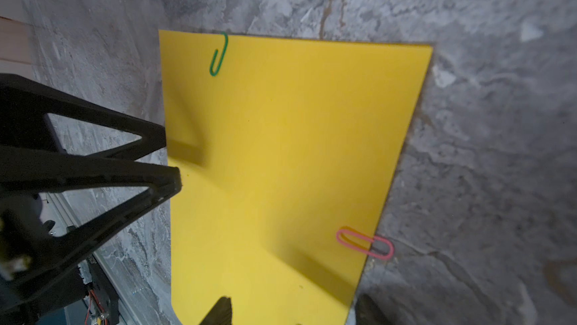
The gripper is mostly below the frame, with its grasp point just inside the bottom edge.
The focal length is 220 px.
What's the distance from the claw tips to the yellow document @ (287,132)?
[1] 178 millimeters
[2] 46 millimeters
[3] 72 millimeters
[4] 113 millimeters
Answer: 3
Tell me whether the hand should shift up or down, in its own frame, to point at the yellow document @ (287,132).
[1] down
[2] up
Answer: 2
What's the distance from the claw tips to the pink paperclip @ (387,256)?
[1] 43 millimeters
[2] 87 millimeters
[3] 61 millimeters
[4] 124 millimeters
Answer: 1
